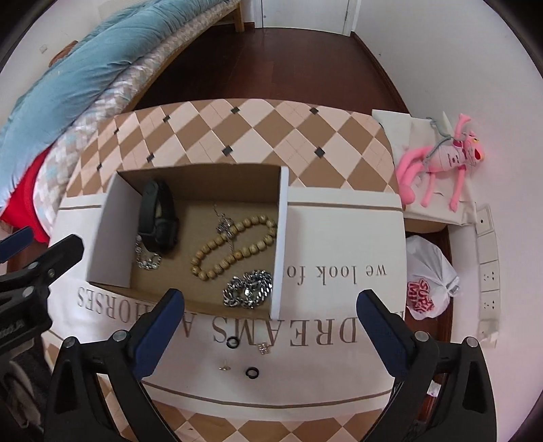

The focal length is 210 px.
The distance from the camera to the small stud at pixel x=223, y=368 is 18.0 centimeters.
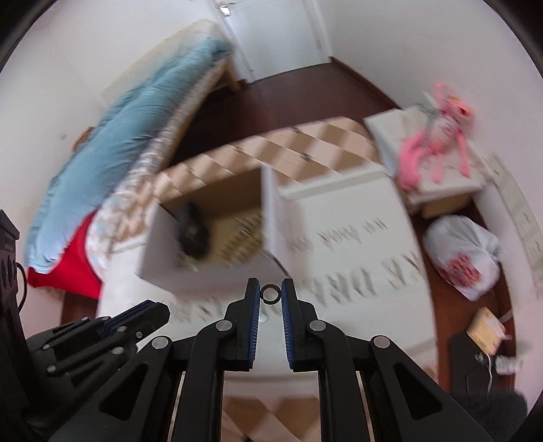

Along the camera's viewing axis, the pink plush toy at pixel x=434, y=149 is 51.6 centimeters out.
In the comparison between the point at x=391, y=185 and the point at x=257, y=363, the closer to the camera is the point at x=257, y=363.
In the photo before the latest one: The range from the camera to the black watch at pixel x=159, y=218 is 18.9 centimeters.
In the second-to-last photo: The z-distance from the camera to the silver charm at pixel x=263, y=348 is 18.8 centimeters.
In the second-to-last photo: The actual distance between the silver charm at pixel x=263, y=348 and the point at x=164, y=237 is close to 15.2 centimeters.
